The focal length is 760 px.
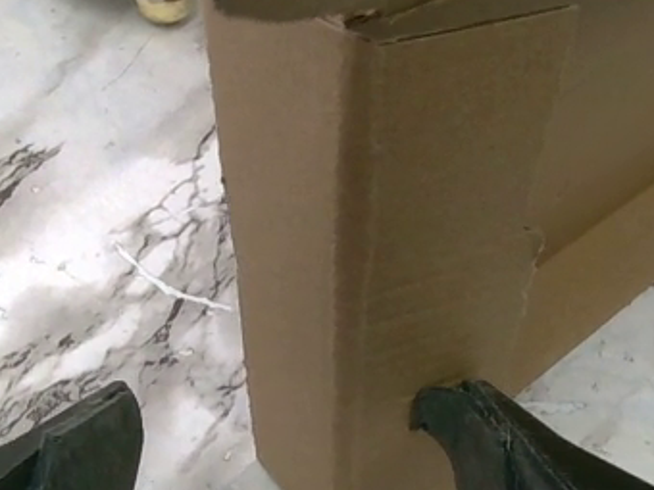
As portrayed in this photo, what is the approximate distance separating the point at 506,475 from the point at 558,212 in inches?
4.91

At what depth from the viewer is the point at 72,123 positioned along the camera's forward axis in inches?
10.42

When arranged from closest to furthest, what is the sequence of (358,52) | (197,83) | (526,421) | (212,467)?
(358,52) → (526,421) → (212,467) → (197,83)

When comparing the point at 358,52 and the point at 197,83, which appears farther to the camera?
the point at 197,83

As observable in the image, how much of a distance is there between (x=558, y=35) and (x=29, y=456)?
93 mm

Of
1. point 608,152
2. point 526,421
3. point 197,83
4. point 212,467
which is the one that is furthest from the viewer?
point 197,83

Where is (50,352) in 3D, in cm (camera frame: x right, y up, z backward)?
(-7.6, -3.0, -20.7)

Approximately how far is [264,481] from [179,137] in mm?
129

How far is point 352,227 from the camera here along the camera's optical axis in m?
0.110

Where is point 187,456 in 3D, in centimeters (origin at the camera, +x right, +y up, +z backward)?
(-3.6, -5.5, -19.1)

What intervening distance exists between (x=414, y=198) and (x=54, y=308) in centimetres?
14.2

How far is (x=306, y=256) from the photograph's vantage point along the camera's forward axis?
120mm

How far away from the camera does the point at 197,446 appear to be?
0.634ft

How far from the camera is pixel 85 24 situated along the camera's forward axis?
301mm

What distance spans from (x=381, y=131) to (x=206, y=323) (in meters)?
0.131

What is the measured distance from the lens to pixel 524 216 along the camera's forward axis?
0.127m

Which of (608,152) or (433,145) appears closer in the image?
(433,145)

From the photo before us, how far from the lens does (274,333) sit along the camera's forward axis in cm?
14.1

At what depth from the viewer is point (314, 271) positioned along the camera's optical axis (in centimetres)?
12.0

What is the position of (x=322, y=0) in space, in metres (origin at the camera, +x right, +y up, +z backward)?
(-0.001, 0.025, -0.080)

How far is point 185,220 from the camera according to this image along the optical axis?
0.795 feet

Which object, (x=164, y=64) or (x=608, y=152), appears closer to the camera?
(x=608, y=152)

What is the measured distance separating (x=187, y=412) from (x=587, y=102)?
5.12 inches
